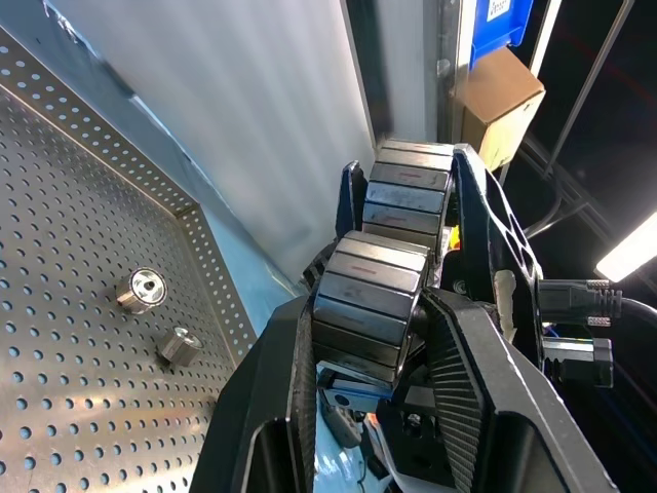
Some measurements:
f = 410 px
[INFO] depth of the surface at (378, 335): 9.0 centimetres.
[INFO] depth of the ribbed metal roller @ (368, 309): 9.2 centimetres.
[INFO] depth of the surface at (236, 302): 55.5 centimetres.
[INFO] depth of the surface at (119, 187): 49.7 centimetres.
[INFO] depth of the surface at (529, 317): 12.5 centimetres.
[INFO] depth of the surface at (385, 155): 12.1 centimetres.
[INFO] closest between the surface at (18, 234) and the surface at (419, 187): The surface at (419, 187).
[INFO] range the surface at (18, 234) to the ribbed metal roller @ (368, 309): 31.8 centimetres.
